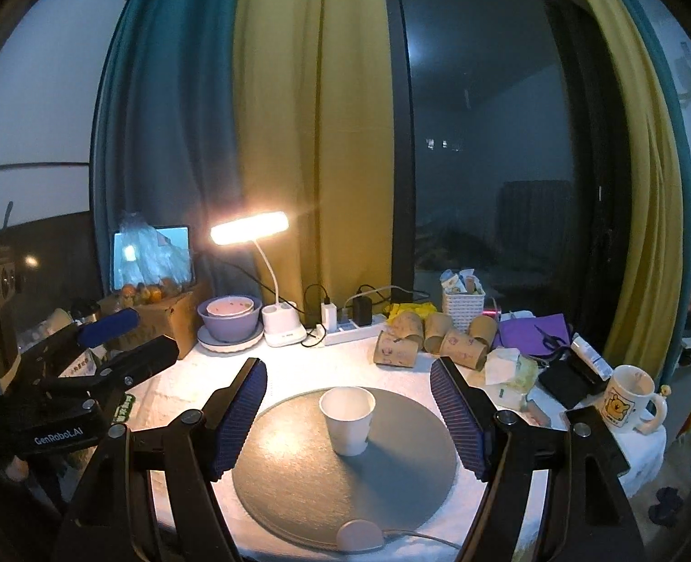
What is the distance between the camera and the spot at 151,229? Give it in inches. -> 23.2 inches from the camera.
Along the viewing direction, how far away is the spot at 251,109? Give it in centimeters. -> Somewhere near 52.3 centimeters.
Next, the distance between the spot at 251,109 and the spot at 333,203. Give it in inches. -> Just about 11.8 inches.
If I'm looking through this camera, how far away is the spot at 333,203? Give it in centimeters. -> About 63.7 centimeters from the camera.
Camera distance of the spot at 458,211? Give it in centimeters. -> It's roughly 76.5 centimeters from the lens.
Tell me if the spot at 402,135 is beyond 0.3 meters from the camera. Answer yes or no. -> Yes.
